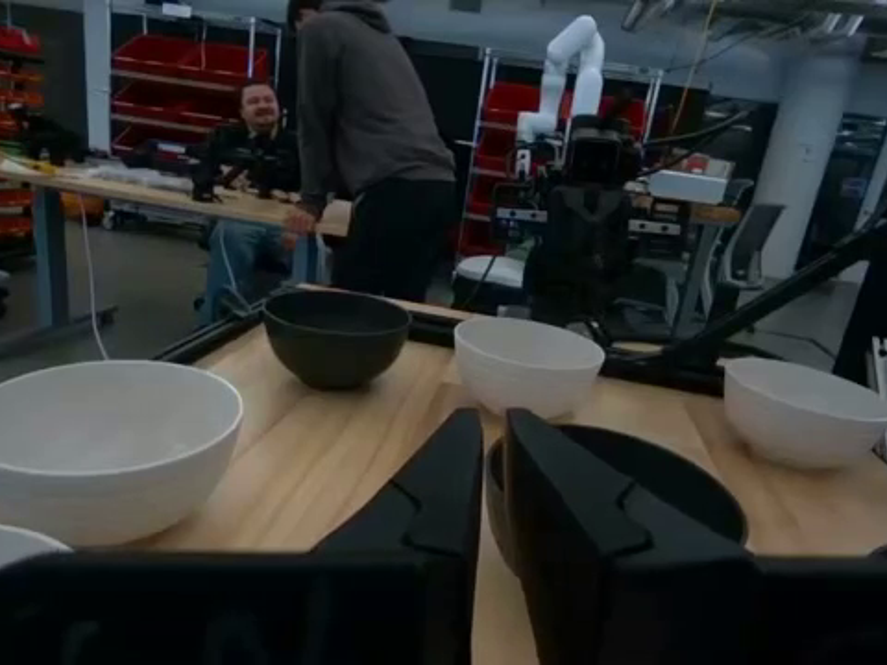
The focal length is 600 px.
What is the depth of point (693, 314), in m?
2.592
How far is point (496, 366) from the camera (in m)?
0.553
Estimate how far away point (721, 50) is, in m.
4.945
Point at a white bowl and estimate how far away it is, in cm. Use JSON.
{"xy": [97, 440], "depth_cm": 40.3}
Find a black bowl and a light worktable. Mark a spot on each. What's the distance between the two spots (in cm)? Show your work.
Black bowl: pixel (326, 348), depth ≈ 56.4 cm
Light worktable: pixel (326, 442), depth ≈ 51.5 cm
Offset in the image plane ≈ 8.1 cm
Depth offset = 56.4 − 51.5 = 4.9 cm
Total distance = √(offset in the image plane² + depth offset²) = √(8.1² + 4.9²) = 9.5 cm
